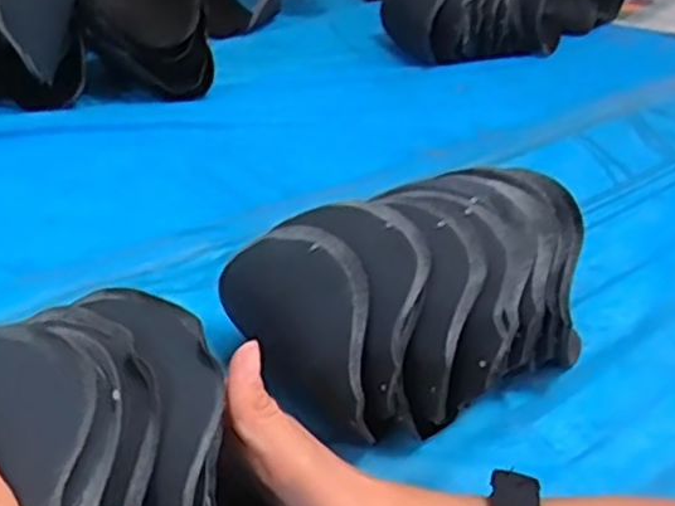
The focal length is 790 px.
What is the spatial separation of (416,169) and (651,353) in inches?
13.69

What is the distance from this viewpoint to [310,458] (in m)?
0.316

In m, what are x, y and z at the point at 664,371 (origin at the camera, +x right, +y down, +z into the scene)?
(0.223, 0.081, 0.528)

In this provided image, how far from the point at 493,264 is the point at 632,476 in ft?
0.471

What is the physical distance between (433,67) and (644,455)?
0.754 meters

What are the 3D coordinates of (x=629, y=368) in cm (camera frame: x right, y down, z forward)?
(19.9, 7.9, 53.0)

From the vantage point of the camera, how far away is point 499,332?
16.18 inches

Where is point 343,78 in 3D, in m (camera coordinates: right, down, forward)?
(0.008, -0.217, 1.043)

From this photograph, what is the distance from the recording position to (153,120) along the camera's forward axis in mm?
868

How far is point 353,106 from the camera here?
0.946 m

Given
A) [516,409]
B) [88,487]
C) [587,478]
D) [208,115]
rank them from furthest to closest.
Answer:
[208,115] > [516,409] > [587,478] > [88,487]

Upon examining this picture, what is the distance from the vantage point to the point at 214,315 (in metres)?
0.538

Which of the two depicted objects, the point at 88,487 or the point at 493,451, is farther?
the point at 493,451

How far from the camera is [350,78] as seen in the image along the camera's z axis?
41.15 inches

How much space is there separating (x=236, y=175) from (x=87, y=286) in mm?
227

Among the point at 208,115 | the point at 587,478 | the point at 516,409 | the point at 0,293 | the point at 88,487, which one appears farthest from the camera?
the point at 208,115

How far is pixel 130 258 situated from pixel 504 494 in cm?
38.6

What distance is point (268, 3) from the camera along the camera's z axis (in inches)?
48.70

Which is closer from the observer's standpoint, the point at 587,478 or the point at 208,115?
the point at 587,478

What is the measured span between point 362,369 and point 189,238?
293mm

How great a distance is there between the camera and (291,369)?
0.443m

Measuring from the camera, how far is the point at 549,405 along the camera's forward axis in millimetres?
490
